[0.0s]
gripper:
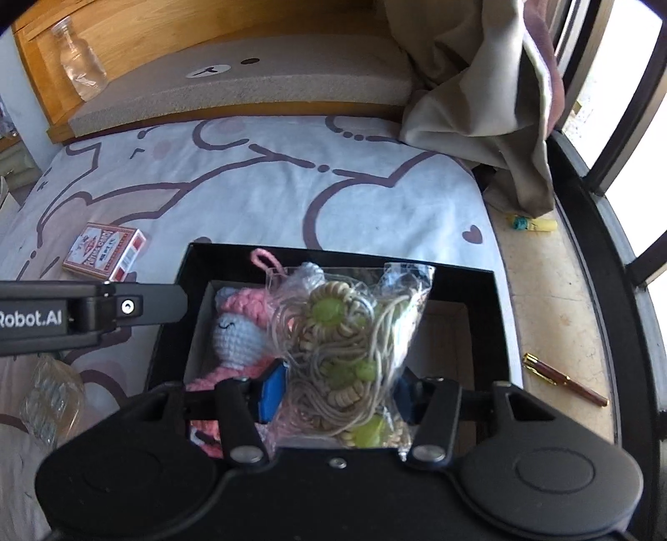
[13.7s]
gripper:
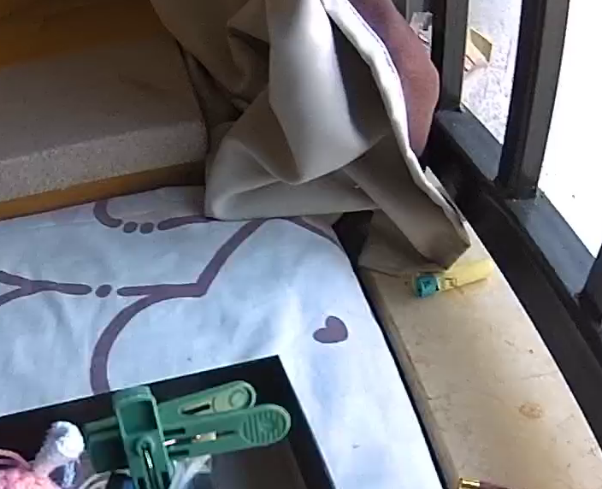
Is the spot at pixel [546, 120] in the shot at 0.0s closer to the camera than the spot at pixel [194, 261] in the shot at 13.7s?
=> yes
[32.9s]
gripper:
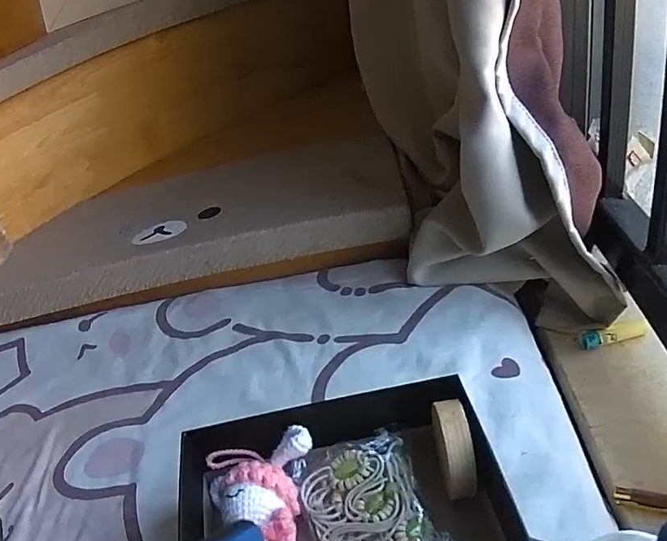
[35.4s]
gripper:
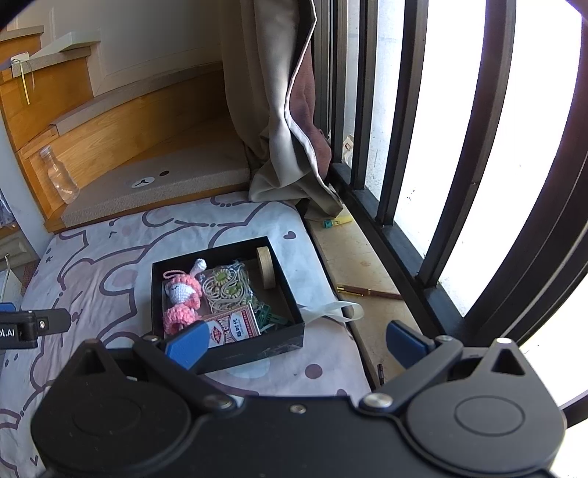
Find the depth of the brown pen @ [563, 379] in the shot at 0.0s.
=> 10.2 inches
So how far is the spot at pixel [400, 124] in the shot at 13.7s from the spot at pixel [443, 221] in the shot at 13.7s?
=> 4.2 inches
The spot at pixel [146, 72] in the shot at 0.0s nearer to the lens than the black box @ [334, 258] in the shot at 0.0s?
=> no
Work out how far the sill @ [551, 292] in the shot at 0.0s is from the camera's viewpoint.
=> 12.5 inches
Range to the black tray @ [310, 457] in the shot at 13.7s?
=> 11.7 inches
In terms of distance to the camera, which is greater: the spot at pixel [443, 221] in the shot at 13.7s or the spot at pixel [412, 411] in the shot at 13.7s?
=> the spot at pixel [443, 221] in the shot at 13.7s
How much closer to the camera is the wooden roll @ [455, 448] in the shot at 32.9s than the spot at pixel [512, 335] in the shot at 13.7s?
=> 5.9 inches
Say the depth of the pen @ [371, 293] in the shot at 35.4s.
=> 19.7 inches
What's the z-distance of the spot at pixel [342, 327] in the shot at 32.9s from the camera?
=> 22.6 inches
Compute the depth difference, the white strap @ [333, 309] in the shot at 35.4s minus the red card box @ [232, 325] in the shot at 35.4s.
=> 2.5 inches
